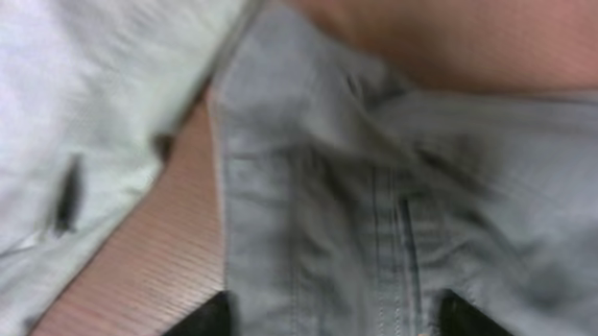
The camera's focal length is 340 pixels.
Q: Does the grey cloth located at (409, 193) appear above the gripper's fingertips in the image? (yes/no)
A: Yes.
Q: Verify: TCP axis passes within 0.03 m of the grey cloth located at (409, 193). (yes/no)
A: No.
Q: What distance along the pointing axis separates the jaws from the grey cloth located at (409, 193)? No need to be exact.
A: 4 in.
